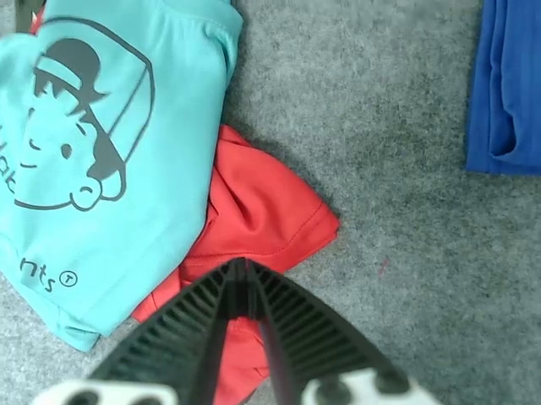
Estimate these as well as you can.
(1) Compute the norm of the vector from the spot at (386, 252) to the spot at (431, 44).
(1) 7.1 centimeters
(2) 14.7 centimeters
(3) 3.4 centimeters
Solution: (2)
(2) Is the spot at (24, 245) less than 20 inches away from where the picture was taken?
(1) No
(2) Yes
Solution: (2)
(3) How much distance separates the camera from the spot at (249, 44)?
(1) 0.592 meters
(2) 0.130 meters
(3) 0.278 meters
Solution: (3)
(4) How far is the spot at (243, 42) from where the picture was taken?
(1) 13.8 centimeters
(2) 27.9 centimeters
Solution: (2)
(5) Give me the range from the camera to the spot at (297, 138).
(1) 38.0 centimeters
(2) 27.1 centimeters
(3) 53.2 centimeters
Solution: (2)
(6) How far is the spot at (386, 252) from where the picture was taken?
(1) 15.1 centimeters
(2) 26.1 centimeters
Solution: (2)
